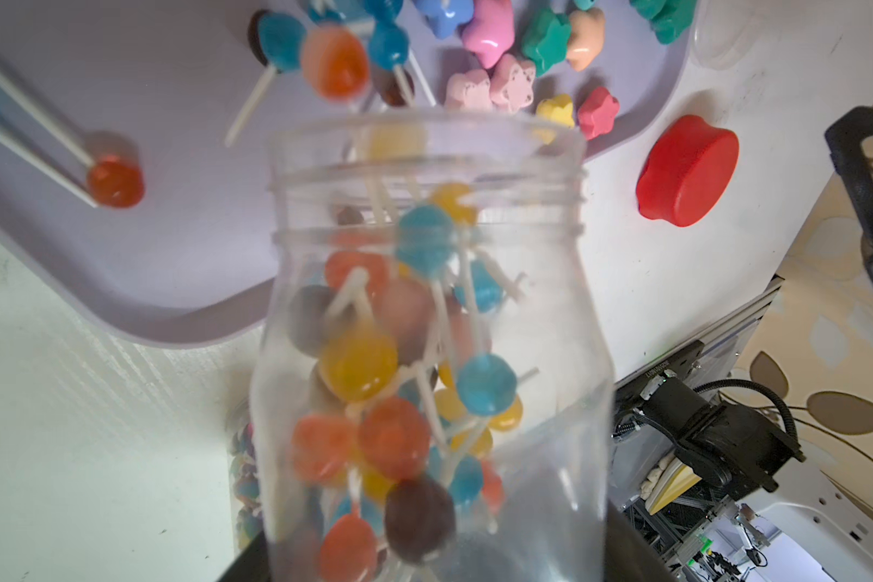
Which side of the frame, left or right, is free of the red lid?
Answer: left
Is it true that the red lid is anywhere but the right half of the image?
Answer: no
